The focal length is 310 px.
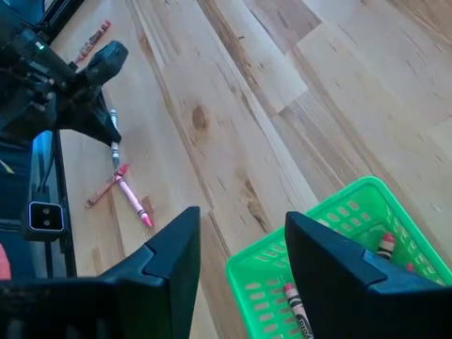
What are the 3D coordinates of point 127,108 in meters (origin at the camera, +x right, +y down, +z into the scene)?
(-0.135, -0.084, 0.419)

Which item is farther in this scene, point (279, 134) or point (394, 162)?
point (279, 134)

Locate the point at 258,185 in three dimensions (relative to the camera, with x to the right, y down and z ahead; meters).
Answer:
(0.029, 0.015, 0.274)

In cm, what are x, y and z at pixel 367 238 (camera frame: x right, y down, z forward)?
(9.8, 4.8, 21.2)

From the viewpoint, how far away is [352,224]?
0.21m

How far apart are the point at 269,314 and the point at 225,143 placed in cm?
16.3

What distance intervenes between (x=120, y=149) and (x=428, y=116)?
34.2cm

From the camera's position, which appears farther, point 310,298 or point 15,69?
point 15,69

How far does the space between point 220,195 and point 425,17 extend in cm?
21.8

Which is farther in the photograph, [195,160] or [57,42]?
[57,42]

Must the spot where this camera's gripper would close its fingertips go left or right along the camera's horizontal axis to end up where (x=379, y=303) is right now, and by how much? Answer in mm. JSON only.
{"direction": "right", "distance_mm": 19}

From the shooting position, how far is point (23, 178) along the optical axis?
7.555 ft

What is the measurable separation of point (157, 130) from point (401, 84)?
25.8 cm

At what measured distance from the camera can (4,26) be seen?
289mm

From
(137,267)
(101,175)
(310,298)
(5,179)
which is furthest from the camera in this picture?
(5,179)

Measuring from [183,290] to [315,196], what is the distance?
7.36 inches

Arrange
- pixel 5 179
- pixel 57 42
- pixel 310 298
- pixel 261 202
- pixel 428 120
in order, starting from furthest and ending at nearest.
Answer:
pixel 5 179 → pixel 57 42 → pixel 261 202 → pixel 428 120 → pixel 310 298

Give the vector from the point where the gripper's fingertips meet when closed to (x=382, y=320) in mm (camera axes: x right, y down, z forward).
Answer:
(19, 8, -54)

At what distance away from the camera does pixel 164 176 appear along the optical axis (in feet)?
1.13

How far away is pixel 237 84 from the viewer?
317 mm

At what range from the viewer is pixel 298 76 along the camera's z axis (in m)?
0.28

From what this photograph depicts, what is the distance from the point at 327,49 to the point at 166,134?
0.643ft

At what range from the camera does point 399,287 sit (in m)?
0.06

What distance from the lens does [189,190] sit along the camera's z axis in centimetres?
31.8

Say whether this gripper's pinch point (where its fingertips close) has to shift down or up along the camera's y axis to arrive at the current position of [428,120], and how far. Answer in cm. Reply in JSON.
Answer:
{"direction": "up", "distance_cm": 5.2}

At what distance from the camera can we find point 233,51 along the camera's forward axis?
332 mm

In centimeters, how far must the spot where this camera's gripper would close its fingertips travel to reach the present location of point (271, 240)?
9.2
